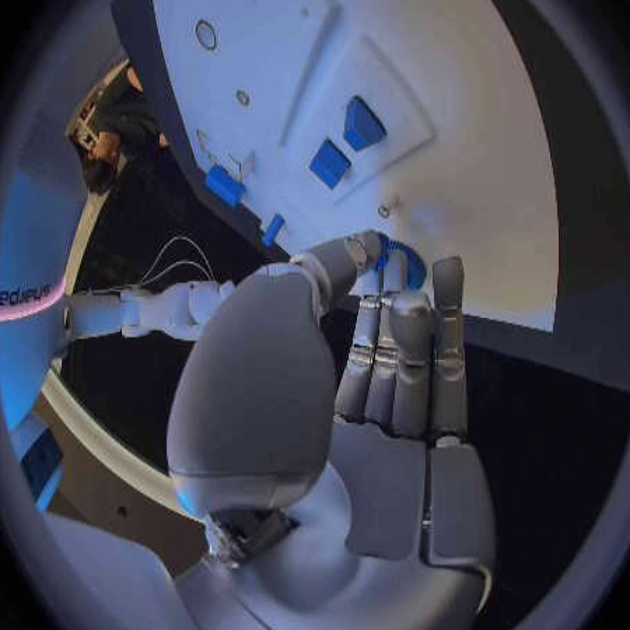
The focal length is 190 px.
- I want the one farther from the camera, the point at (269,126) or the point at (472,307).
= point at (472,307)
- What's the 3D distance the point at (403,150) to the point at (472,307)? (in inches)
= 6
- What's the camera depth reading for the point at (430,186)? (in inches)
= 4
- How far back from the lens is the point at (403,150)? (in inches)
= 3
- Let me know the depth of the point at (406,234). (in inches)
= 6
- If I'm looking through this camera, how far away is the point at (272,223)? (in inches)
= 9
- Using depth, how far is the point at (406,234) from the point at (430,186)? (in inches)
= 2
